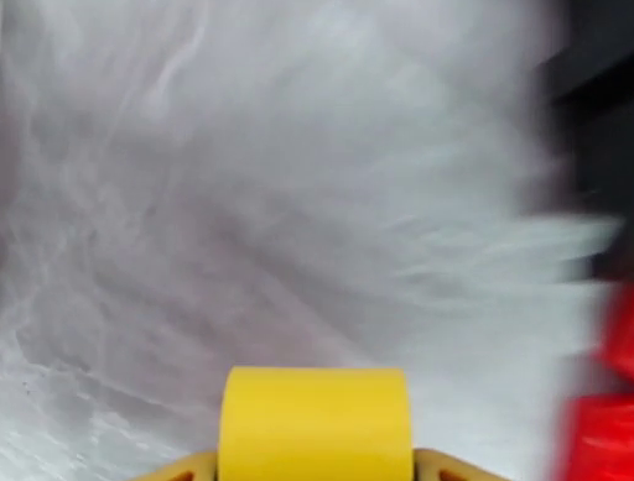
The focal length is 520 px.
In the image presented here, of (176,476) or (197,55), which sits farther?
(197,55)

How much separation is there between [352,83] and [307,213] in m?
0.038

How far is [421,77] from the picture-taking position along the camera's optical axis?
14.1cm

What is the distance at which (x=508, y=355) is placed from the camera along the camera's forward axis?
5.48 inches

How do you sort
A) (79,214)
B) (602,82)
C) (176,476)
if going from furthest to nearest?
(79,214) > (602,82) > (176,476)

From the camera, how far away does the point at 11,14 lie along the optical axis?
0.131 meters

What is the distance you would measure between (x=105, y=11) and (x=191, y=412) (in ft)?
0.385

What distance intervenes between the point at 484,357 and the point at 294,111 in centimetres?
8.6

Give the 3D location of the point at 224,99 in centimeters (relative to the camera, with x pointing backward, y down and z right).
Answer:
(-13.6, -3.8, -2.5)

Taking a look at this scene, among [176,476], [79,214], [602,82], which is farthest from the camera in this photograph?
[79,214]

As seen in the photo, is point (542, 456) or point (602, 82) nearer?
point (602, 82)

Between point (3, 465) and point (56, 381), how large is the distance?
3.8 cm

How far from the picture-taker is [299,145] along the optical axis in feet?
0.450

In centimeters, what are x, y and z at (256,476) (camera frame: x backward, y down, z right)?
(-7.5, 3.7, -0.9)

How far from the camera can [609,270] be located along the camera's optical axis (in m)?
0.109

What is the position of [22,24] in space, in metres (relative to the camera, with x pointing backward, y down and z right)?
(-0.132, -0.066, -0.092)

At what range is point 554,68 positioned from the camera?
132 millimetres

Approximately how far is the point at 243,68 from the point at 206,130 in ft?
0.066

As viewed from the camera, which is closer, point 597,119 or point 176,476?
point 176,476

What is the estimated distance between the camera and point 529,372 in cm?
13.9

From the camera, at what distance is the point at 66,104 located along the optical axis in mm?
132

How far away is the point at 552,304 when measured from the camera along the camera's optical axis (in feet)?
0.463

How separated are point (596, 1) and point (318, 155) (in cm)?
9.0
